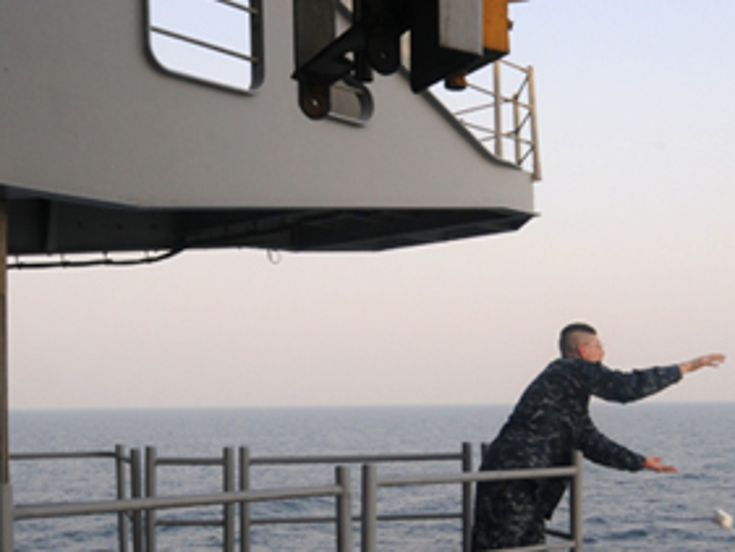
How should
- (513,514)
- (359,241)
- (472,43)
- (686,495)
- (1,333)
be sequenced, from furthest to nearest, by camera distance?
1. (686,495)
2. (359,241)
3. (1,333)
4. (513,514)
5. (472,43)

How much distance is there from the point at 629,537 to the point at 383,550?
33.7 feet

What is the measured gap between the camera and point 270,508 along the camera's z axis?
51.4m

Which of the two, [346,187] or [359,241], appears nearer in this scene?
[346,187]

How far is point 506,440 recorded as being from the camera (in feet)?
18.3

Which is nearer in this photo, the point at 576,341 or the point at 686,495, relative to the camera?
the point at 576,341

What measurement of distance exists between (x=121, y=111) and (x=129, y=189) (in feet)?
1.63

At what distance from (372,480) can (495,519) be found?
4.74 feet

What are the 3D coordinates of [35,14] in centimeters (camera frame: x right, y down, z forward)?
(-193, -154, 616)

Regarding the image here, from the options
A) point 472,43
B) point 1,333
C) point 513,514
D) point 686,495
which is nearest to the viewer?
point 472,43

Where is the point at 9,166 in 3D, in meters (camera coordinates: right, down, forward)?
(-2.00, -0.61, 5.88)

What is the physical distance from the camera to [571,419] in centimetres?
555

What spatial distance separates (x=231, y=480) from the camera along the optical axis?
7.38 m

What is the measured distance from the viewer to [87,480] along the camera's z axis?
63990mm

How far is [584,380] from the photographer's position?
5634 millimetres

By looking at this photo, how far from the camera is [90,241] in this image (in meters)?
10.7

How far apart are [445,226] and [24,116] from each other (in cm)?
423

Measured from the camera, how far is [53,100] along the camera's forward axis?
6.16 m

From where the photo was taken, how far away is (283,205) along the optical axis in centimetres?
715

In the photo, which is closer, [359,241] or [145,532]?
[145,532]

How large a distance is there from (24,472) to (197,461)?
238 feet

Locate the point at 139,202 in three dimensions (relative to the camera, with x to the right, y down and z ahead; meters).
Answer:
(-1.43, -0.46, 6.52)

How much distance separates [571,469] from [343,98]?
285 centimetres
